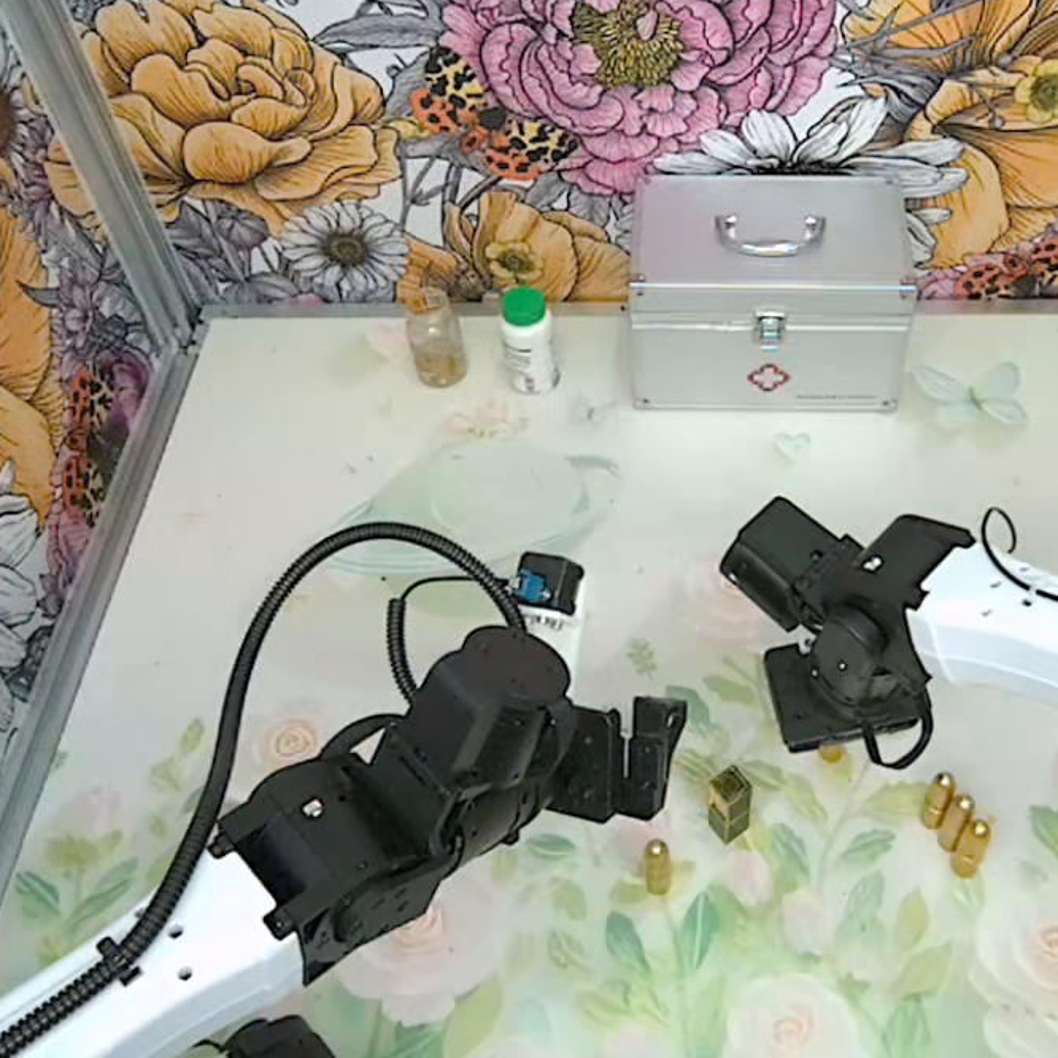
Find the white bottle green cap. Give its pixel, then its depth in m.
(526, 331), 1.119 m
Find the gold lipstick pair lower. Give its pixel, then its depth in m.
(965, 841), 0.847 m
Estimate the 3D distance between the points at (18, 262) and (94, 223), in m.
0.136
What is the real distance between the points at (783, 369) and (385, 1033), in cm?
61.9
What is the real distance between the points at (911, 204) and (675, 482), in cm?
35.7
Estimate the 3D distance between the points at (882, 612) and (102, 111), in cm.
86.1
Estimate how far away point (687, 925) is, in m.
0.851
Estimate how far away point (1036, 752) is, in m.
0.939
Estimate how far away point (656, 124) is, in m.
1.114
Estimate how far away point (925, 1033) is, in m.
0.809
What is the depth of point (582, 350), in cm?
122.2
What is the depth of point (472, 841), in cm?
59.9
